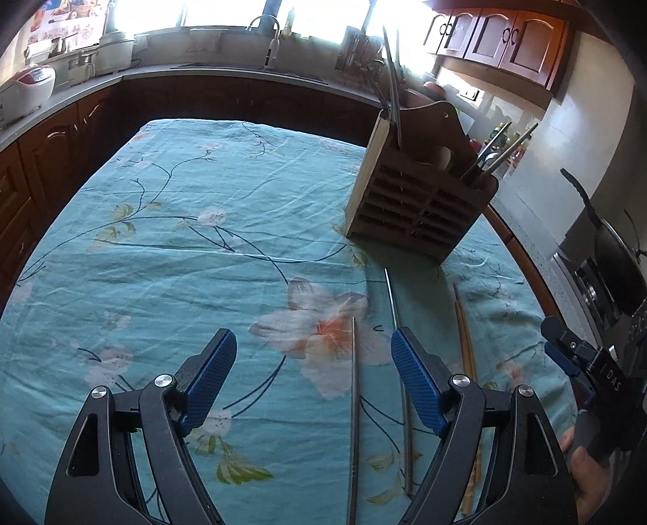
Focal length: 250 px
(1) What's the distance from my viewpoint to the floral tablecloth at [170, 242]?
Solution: 20.9cm
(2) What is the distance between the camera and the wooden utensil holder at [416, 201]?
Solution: 24.0cm
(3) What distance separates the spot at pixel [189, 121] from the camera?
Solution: 40.0cm
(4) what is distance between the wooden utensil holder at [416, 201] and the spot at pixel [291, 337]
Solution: 18.3cm
